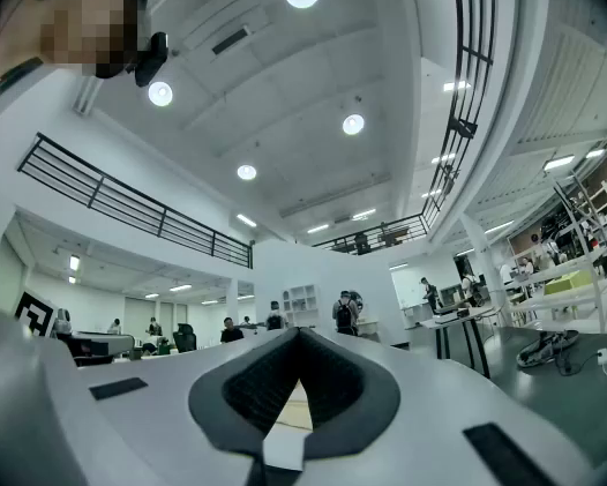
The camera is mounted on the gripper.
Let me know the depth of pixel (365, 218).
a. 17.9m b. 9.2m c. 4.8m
b
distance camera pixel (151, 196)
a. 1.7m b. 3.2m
b
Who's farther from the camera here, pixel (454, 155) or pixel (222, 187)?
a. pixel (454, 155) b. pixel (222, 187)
b
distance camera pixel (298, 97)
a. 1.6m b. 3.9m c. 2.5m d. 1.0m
b
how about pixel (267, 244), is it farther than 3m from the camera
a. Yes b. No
a
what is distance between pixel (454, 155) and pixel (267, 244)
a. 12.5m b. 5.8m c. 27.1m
b
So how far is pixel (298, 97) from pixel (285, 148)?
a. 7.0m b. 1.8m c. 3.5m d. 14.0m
b
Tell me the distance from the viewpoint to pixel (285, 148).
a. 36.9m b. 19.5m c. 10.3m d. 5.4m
d
